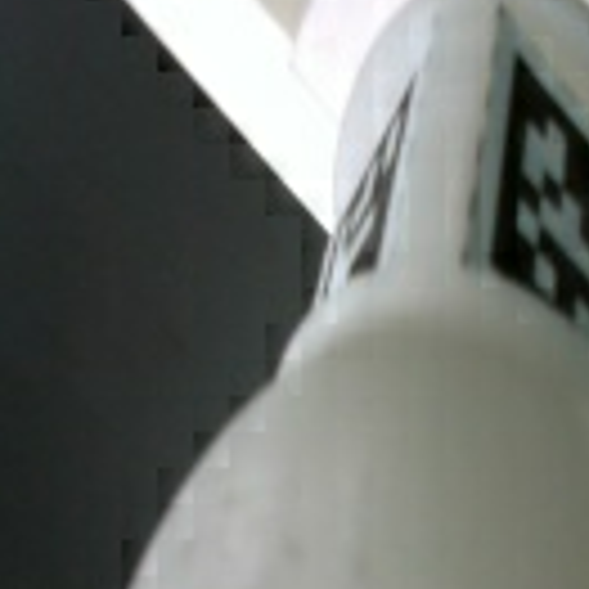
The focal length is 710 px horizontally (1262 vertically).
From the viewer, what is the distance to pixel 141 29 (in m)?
0.213

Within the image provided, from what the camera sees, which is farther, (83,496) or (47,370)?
(83,496)

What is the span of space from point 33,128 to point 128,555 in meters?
0.120

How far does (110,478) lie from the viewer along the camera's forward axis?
0.292m

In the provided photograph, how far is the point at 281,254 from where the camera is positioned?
0.763ft

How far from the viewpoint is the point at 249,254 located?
0.771 ft

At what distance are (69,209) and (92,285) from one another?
0.060 ft

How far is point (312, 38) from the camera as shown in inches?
6.19

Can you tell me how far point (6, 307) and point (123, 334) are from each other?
1.72 inches

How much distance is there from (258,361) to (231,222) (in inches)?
1.35

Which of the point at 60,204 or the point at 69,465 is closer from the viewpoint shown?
the point at 60,204

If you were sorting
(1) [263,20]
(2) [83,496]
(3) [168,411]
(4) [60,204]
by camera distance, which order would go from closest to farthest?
(1) [263,20] < (4) [60,204] < (3) [168,411] < (2) [83,496]

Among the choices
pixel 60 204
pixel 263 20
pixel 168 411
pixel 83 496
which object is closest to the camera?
pixel 263 20

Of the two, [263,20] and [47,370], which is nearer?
[263,20]

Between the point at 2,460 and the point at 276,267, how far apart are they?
0.453ft

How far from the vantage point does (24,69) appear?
0.226 metres

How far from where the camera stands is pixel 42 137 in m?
0.234

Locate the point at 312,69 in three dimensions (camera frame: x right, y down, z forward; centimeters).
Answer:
(0.4, -2.8, 16.0)

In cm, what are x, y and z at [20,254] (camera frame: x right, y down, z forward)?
(-9.5, -0.8, 25.5)

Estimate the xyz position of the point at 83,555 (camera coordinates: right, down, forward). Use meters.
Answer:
(-0.091, 0.064, 0.314)

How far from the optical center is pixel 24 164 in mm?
240

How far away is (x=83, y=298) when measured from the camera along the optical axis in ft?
0.844

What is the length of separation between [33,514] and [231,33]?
190mm
